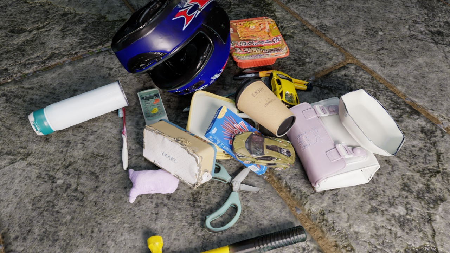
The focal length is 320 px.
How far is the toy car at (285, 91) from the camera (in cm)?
82.9
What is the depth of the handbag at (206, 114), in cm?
77.5
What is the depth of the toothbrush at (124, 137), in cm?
77.1
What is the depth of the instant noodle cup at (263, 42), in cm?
94.7
